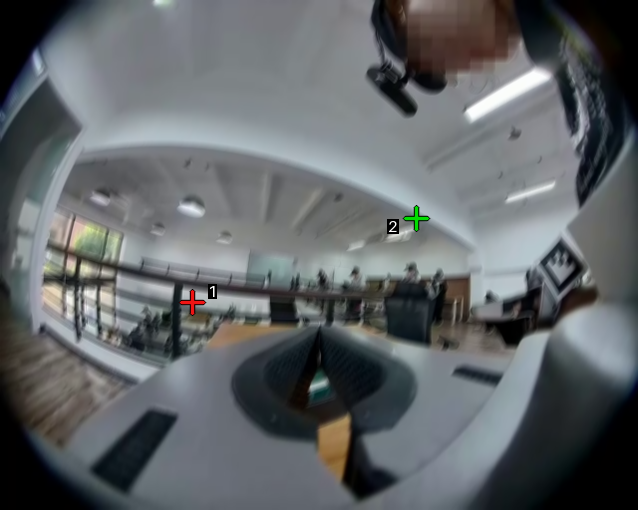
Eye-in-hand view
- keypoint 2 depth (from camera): 6.9ft
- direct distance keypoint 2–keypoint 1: 22.7ft
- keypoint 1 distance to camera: 14.6ft
